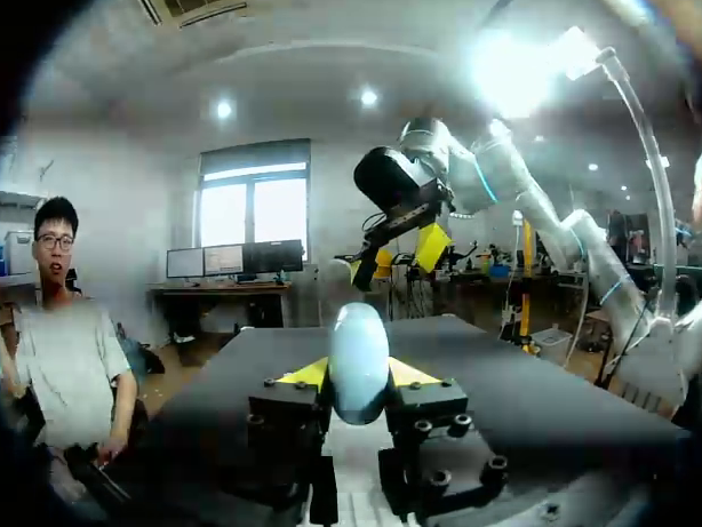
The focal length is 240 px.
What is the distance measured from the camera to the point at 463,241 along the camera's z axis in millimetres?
2868

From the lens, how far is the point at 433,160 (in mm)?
310

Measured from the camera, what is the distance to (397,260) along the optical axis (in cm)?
216.7

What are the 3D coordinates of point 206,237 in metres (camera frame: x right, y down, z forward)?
(-1.915, -0.357, 2.764)

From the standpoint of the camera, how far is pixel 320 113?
230.1cm

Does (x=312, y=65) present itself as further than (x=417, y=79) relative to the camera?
No

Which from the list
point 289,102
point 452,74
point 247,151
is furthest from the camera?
point 247,151

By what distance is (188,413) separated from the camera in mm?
240

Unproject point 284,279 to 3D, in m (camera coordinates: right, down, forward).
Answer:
(-0.675, 0.159, 2.362)

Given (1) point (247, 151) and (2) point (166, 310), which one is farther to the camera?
(1) point (247, 151)

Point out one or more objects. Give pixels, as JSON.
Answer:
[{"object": "case", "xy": [360, 358]}]

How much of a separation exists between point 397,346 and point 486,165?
0.42 metres

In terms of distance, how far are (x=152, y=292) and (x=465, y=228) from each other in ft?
12.55

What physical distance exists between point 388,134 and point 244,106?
1863 millimetres

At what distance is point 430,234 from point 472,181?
24.3 cm

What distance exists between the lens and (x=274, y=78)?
1.62 m

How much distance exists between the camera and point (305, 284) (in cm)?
271.8

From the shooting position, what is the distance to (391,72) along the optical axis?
66.18 inches
